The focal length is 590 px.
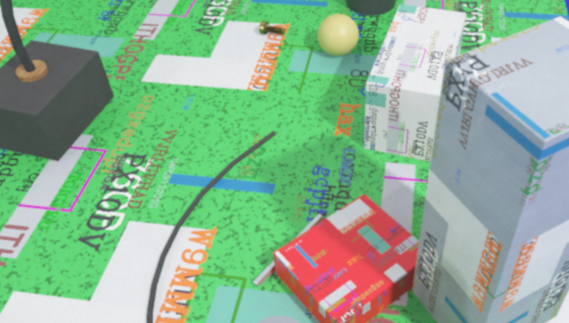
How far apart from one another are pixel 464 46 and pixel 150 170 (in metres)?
0.35

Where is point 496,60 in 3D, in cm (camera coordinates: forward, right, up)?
(27.2, 10.0, 4.8)

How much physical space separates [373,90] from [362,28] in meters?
0.21

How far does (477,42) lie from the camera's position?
2.052ft

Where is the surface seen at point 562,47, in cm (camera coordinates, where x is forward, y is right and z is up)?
(27.6, 13.4, 5.5)

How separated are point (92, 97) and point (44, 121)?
0.214 feet

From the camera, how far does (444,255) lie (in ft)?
1.15

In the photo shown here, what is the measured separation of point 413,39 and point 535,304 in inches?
9.82

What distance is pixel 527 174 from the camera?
0.823 ft

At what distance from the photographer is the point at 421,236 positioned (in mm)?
372

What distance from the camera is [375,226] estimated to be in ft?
1.41

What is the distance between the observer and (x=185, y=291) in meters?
0.43

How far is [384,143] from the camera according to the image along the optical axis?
50.9cm

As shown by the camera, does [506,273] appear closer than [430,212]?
Yes

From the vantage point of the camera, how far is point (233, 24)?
68.1 centimetres

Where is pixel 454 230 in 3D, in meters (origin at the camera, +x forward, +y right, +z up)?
(0.329, 0.096, -0.039)

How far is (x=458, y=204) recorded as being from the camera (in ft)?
1.03

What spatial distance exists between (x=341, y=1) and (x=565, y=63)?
46.3 centimetres
